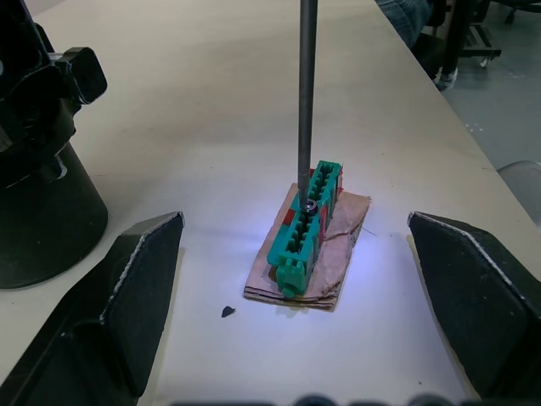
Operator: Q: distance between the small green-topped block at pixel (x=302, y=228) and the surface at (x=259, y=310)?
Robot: 0.026 meters.
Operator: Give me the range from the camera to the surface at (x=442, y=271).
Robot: 0.082 meters.
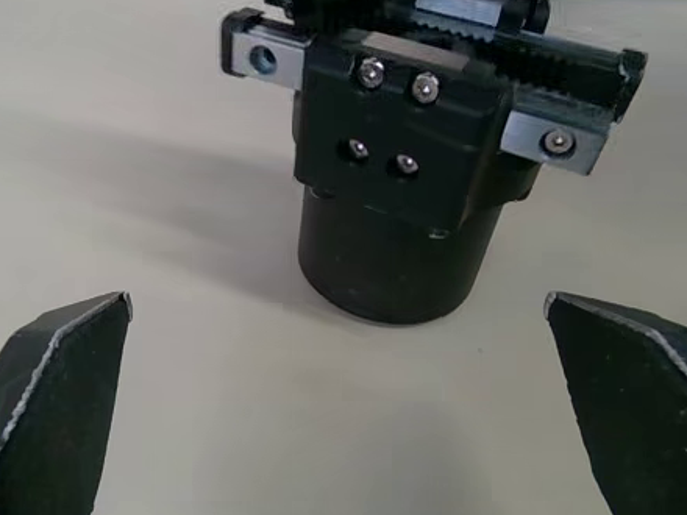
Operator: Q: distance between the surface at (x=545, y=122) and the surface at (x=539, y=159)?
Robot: 0.008 meters.
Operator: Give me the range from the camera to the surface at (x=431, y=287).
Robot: 0.144 meters.
